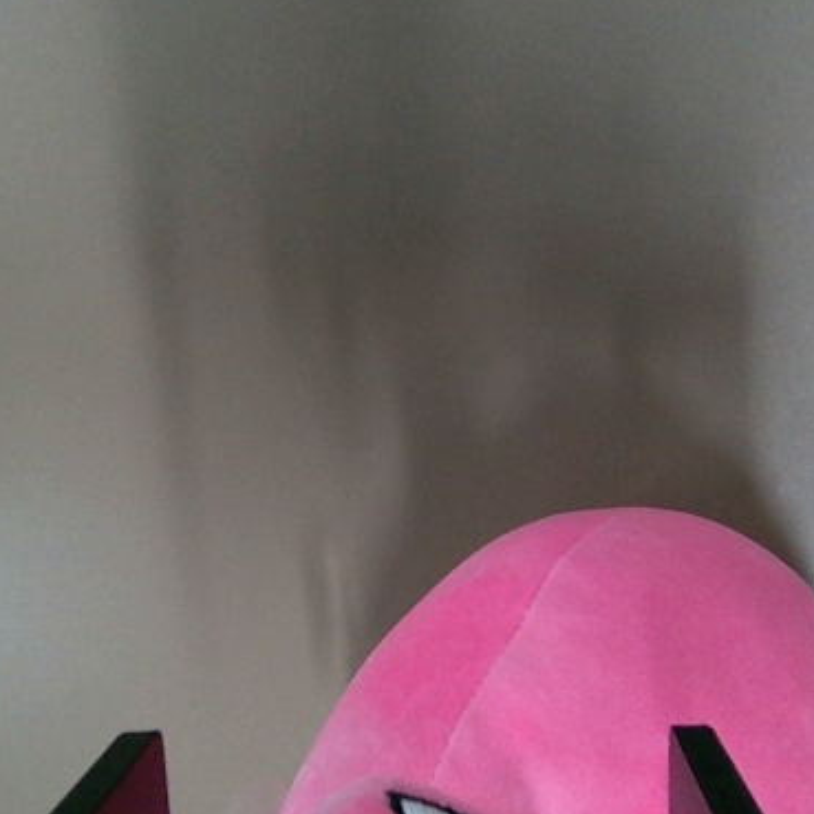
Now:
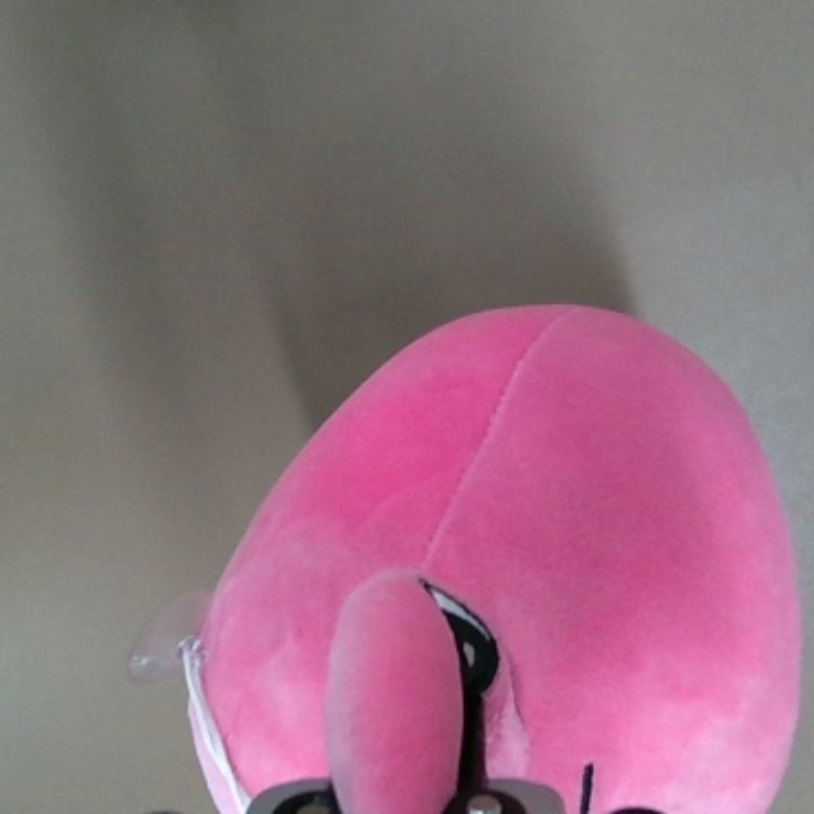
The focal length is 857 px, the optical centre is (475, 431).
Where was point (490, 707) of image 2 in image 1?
moved
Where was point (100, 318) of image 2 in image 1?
[137, 165]
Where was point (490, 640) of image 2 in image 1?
moved
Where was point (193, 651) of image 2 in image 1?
moved
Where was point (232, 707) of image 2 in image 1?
moved
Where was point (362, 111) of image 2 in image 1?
out of view
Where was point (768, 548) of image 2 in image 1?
moved
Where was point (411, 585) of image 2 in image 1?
moved
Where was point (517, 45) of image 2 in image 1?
out of view
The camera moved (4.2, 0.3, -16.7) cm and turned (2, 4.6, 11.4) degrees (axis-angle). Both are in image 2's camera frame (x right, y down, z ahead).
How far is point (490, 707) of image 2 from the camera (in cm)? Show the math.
Match in image 1: it moved, so can't triangulate
Estimated depth ≈ 16.1 cm
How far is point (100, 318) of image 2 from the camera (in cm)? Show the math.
Match in image 1: (137, 165)
Lens distortion: small
Corrected for the turn = (137, 165) rotated by (-2, -4.6, -11.4) degrees = (14, 269)
Parallax in x = 14 − 100 = -86 px
Pixels from centre = 14 − 475 = -461 px
Depth = (focal length × move right − pixels from centre × move ahead) / parallax = (857 × 4.2 − (-461) × (-16.7)) / (-86) = (3599.4 − 7698.7) / (-86) = -4099.3 / (-86) = 47.7 cm
